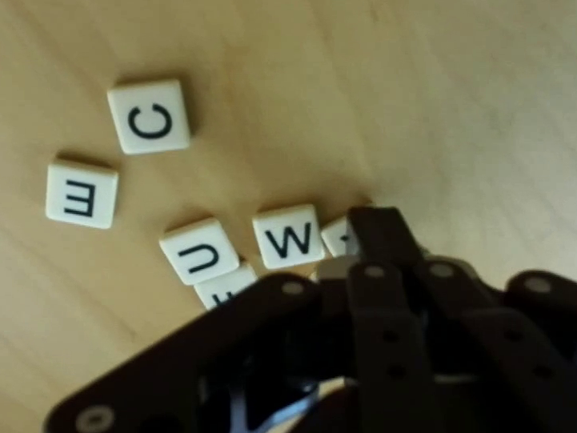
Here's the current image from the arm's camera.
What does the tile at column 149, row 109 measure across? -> 1.9 cm
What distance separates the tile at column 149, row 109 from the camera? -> 15.1 cm
